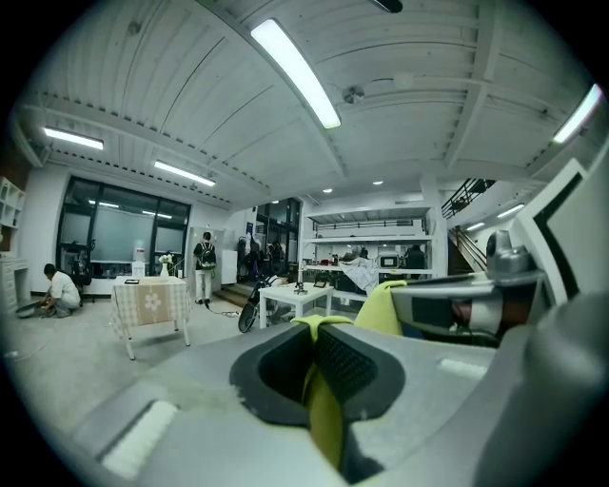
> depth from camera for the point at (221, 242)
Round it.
377 centimetres or so.
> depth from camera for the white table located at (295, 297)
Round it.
130 centimetres or so.
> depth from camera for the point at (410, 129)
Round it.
135 centimetres or so.
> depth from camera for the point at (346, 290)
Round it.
207 centimetres or so.
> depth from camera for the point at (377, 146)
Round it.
181 centimetres or so.
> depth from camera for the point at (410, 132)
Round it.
139 centimetres or so.
